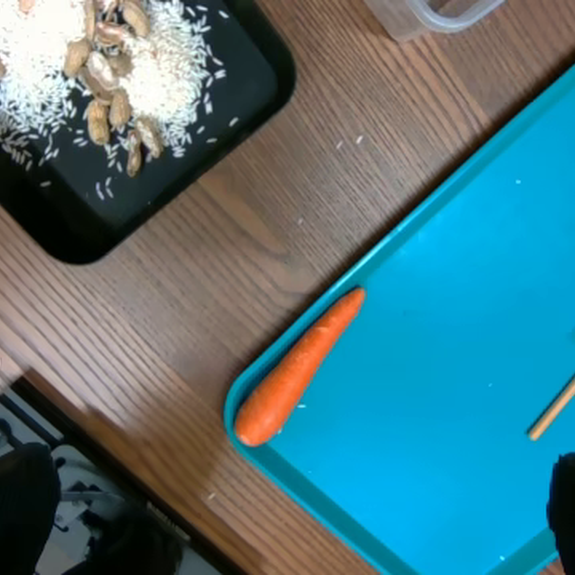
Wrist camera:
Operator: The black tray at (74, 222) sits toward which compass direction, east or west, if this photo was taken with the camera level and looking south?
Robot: east
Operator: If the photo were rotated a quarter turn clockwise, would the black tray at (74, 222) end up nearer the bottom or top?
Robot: top
